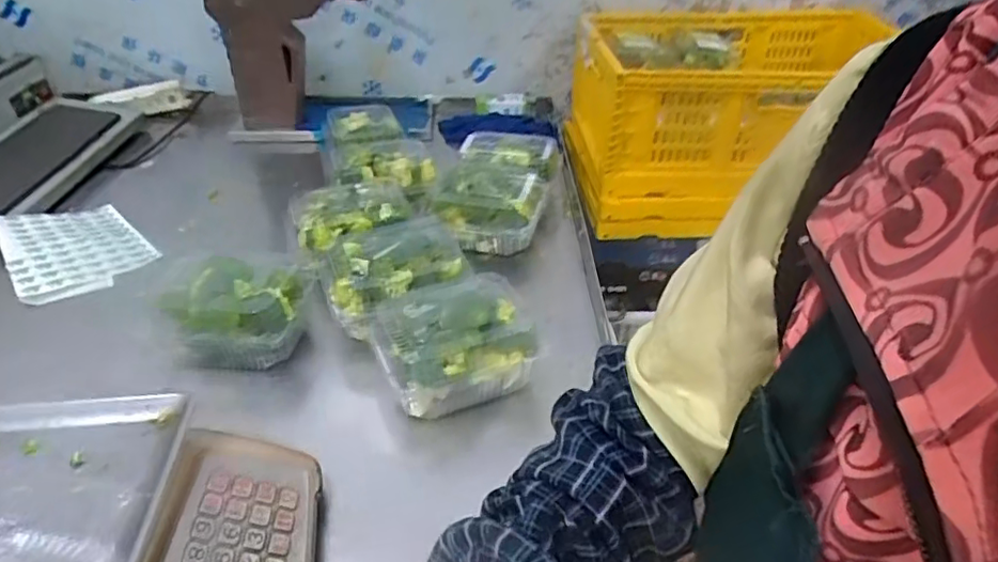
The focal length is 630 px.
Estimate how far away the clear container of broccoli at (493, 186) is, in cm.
99.4
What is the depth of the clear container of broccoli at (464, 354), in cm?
69.9
